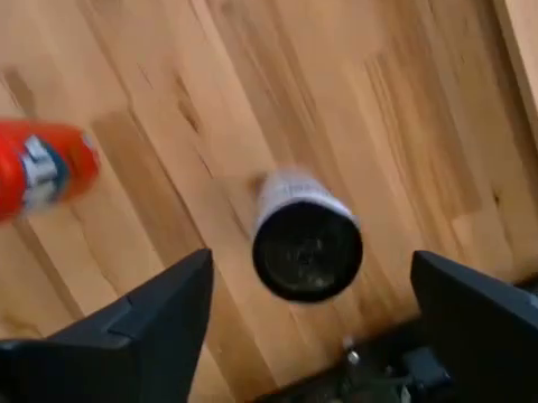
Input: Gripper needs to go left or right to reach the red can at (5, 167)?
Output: The lateral correction needed for the red can at (5, 167) is to the left.
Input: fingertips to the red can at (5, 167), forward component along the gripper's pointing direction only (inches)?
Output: In the pointing direction, the distance still to close between the jaws and the red can at (5, 167) is 3.8 inches.
